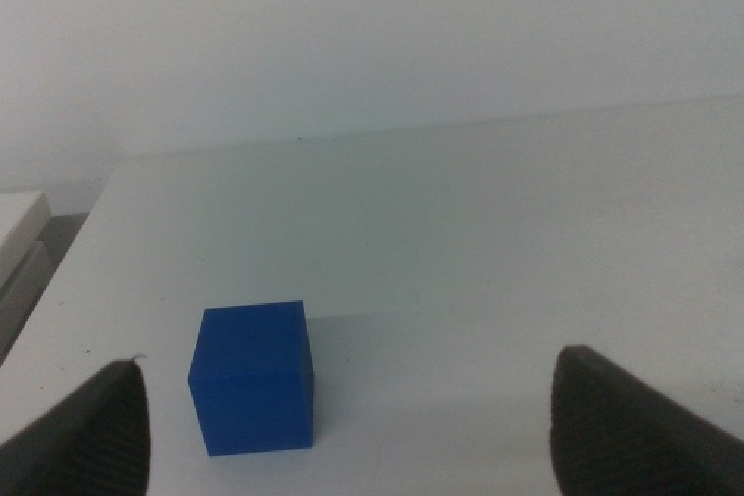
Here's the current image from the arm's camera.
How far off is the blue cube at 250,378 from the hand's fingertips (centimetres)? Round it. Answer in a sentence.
It measures 18 centimetres.

